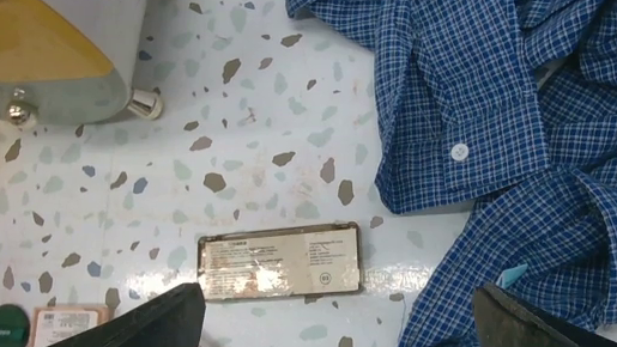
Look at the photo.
The camera is staying still. Which way should the round green disc seen at (1, 333) move so it's centred from side to side in the photo?
Right
Would going 6 inches forward take the gripper's fingertips beyond the round green disc seen at (1, 333)? (Y/N)
Y
